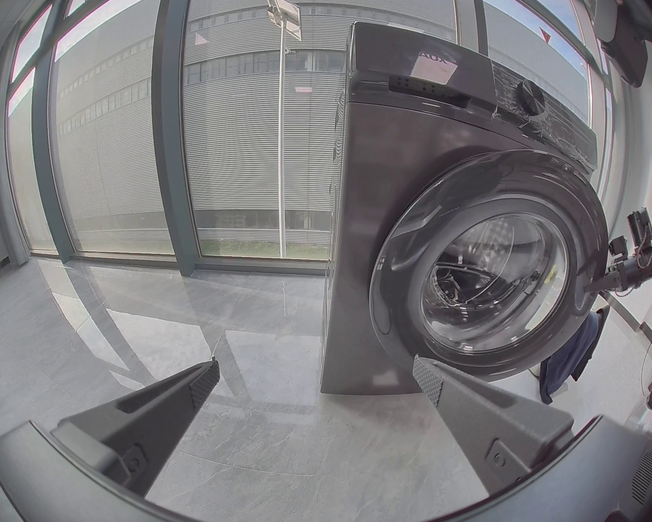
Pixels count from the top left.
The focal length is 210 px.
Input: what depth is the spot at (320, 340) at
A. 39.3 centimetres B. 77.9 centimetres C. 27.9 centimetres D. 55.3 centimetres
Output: B
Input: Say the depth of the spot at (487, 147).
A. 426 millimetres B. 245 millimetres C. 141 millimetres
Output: B
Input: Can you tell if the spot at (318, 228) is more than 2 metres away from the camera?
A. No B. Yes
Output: A
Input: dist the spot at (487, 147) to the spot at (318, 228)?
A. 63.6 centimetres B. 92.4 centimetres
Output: B
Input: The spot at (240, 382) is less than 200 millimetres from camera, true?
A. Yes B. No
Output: B
